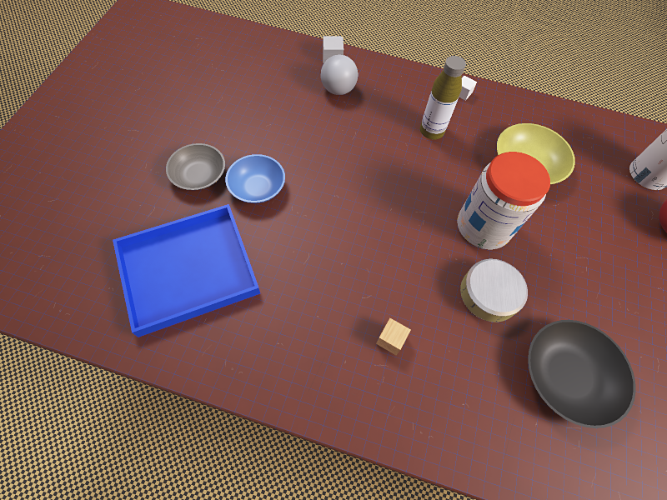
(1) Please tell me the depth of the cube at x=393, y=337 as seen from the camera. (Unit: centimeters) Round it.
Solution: 55 centimetres
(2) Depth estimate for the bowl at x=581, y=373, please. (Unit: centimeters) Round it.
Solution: 57 centimetres
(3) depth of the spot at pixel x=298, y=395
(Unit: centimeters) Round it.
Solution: 54 centimetres
